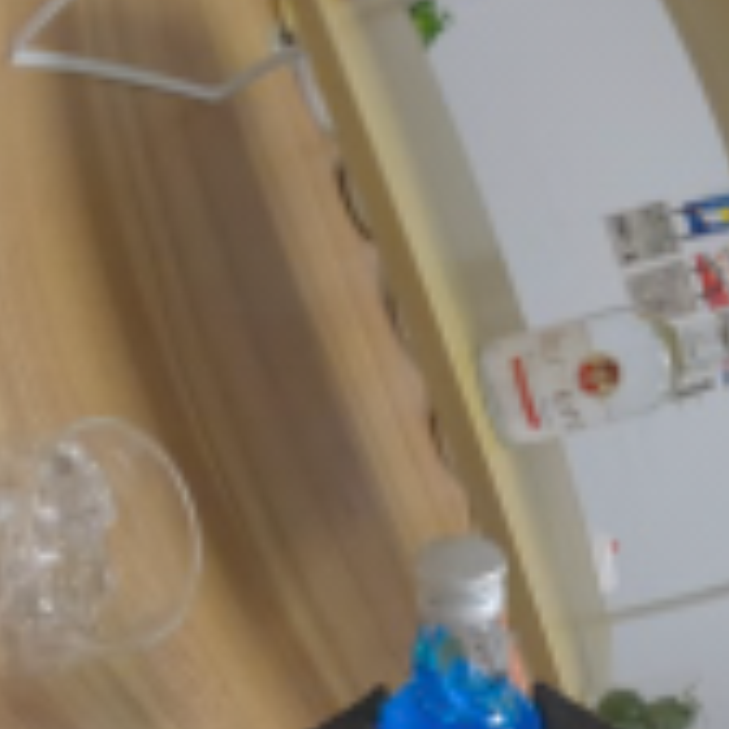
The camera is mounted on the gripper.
Operator: Report the depth value at the point at (x=348, y=341). Tell me briefly.
Robot: Approximately 49.7 centimetres.
Operator: what is distance of the point at (x=244, y=22) to the camera
Answer in a sentence.
Robot: I'd say 47.1 centimetres.
Operator: what depth is the point at (x=712, y=165) at
Tell me briefly.
Robot: About 161.1 centimetres from the camera.
Operator: please estimate depth for the point at (x=198, y=615)
Tell me briefly.
Robot: Somewhere near 24.7 centimetres.
Operator: Find the distance between the point at (x=686, y=159) and the camera. Tell me briefly.
Robot: Approximately 164.2 centimetres.
Operator: Is it the point at (x=367, y=523) or the point at (x=536, y=178) that's farther from the camera? Tell me briefly.
Robot: The point at (x=536, y=178).
Operator: What's the distance between the point at (x=367, y=523) and the point at (x=712, y=165)? Tell me briefly.
Robot: Somewhere around 186.4 centimetres.
